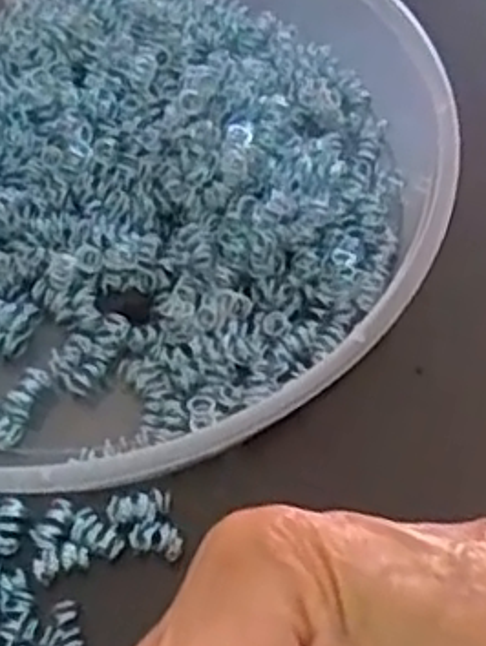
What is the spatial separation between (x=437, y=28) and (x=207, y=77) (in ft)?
0.306

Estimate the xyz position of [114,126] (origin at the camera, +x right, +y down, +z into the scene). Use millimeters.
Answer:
(-43, -66, 357)

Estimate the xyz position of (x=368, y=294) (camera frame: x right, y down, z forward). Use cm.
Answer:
(3.8, -0.9, 32.0)

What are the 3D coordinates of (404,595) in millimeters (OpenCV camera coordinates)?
(32, 54, 210)

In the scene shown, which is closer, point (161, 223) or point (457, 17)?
point (161, 223)

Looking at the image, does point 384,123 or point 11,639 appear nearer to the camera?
point 11,639

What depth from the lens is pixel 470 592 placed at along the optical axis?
0.212 meters

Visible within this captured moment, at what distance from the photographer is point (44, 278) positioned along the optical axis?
0.336 meters

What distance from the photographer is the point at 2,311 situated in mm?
331

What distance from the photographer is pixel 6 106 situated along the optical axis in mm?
369

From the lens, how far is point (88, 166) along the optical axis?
35.1cm

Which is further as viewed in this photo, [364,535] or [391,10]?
[391,10]

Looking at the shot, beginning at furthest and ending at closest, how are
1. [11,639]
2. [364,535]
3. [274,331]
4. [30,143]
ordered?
[30,143] → [274,331] → [11,639] → [364,535]

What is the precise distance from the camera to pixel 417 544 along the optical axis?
8.65 inches

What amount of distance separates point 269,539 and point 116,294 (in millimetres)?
137

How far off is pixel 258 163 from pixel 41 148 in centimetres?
7.6

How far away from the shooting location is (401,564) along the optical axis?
8.47 inches

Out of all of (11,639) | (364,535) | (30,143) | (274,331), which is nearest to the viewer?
(364,535)

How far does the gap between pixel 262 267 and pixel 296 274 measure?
11mm

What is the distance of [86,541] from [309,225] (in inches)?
4.48

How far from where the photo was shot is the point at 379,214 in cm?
33.5

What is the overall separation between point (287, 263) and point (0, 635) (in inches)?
5.19

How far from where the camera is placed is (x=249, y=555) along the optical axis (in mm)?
211
